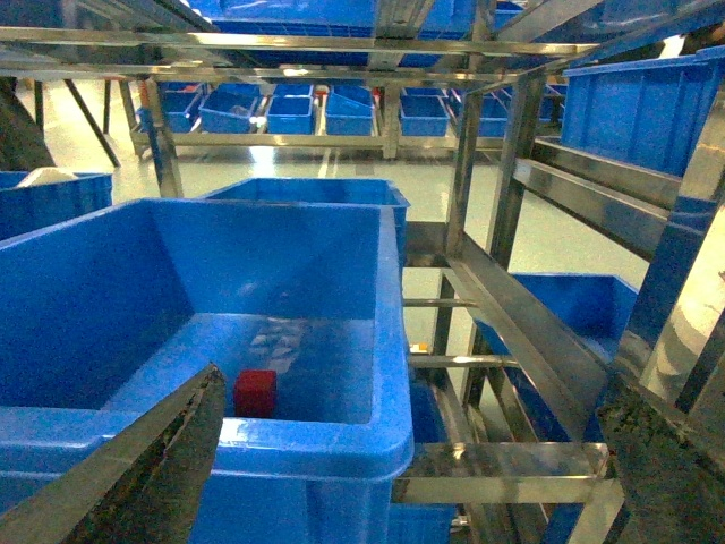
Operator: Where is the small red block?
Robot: Inside the large blue bin in front
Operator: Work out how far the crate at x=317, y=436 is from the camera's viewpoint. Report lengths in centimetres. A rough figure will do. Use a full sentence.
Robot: The depth of the crate at x=317, y=436 is 18 cm.
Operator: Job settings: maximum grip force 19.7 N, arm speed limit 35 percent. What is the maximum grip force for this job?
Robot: The maximum grip force is 19.7 N.
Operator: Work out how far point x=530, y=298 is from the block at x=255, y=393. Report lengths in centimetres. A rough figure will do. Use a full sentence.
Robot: The estimated distance from the block at x=255, y=393 to point x=530, y=298 is 40 cm.
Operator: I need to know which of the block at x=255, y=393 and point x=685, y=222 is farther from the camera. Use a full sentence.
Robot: Depth comparison of the block at x=255, y=393 and point x=685, y=222: the farther is the block at x=255, y=393.
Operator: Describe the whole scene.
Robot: A large open blue bin sits in the foreground with a small dark red block inside it. Around and behind it are shiny metal frames and rails, with more blue bins on and between them. Dark, blurry gripper parts show at the lower left and lower right edges.
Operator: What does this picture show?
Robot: It shows a close view of a blue bin holding a small red block, surrounded by metal racking and other blue bins.
